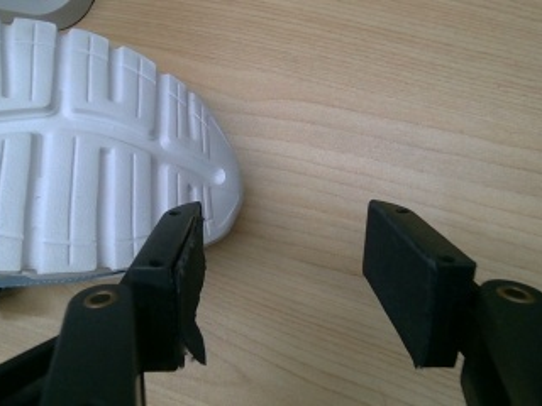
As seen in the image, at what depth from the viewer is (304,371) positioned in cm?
15.0

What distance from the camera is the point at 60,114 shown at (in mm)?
122

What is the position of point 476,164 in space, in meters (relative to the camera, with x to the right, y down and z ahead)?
(0.091, -0.017, 0.166)

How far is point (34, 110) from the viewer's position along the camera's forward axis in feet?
0.390

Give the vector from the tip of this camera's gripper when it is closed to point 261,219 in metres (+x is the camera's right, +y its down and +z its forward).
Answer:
(-0.008, 0.001, 0.057)

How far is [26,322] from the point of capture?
16.8cm

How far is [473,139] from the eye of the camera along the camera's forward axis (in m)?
0.169

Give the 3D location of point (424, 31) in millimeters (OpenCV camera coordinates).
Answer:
(77, -86, 187)

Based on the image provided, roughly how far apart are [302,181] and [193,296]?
3.95 inches

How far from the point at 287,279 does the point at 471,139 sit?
0.104 m

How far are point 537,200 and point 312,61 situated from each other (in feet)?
0.392

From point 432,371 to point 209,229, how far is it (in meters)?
0.103

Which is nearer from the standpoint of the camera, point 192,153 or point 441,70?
point 192,153

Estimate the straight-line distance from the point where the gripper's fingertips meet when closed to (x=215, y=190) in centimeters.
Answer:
3.8

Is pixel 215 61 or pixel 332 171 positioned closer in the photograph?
pixel 332 171

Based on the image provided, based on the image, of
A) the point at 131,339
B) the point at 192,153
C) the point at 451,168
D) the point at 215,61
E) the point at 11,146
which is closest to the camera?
the point at 131,339

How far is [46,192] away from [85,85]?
0.044 m

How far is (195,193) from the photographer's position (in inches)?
5.20

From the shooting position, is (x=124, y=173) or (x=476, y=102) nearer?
(x=124, y=173)

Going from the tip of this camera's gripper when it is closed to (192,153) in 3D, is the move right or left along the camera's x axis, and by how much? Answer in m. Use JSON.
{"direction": "left", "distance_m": 0.034}

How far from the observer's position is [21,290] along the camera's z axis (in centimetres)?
17.2

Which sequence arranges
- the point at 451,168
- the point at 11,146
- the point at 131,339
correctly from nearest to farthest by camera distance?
the point at 131,339 → the point at 11,146 → the point at 451,168

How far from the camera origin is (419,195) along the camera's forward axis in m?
0.165

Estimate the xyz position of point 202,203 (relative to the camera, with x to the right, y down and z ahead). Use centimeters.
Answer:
(-2.5, 0.0, 13.3)

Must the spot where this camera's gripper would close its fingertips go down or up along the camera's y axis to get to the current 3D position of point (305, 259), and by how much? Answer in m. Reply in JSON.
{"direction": "down", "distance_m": 0.018}

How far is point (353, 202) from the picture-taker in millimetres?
167

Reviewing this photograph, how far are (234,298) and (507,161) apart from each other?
0.439ft
